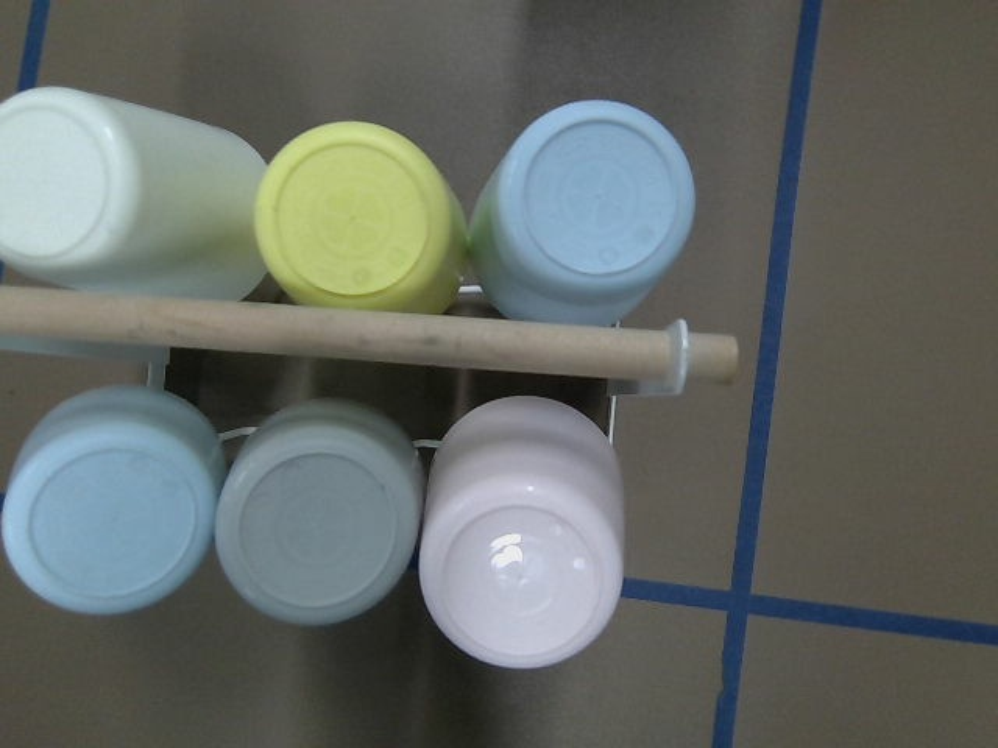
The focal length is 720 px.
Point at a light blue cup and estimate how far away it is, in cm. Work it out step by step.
Pixel: (583, 211)
Edges: (499, 164), (663, 273)
Span in pixels = sqrt((663 - 499)^2 + (273 - 164)^2) = 197 px
True span: about 5.7 cm
Distance = focal length * true span / span in pixels = 720 * 5.7 / 197 = 20.8 cm
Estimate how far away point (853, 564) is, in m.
0.355
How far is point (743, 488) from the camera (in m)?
0.359
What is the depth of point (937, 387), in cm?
35.8
